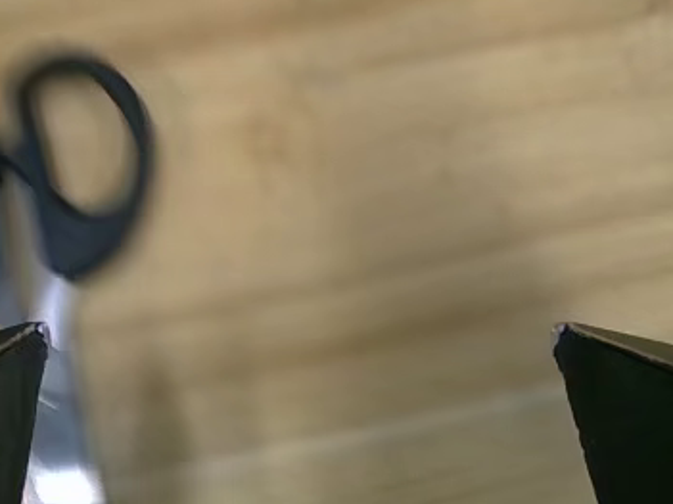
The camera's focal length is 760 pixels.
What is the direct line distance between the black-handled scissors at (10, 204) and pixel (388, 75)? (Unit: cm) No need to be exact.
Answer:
9
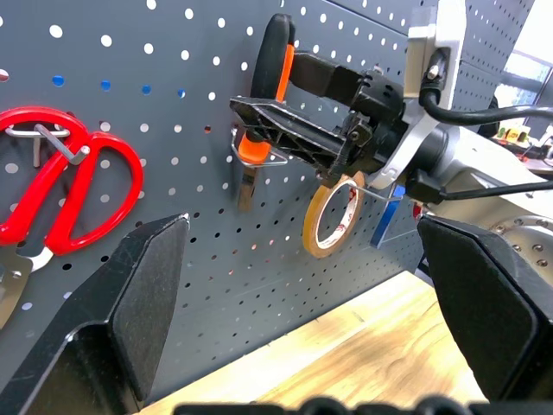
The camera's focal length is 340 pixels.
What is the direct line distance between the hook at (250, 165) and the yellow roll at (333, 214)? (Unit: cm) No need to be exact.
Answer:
17
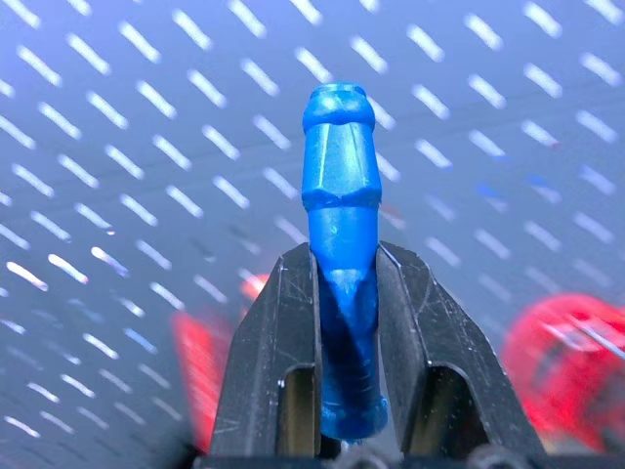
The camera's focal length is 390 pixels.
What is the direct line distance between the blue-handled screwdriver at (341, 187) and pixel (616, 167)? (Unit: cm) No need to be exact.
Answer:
16
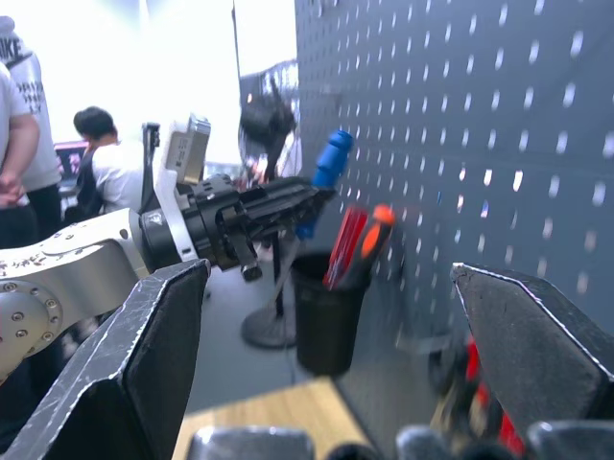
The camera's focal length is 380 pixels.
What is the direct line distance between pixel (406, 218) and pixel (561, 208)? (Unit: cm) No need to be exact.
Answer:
15
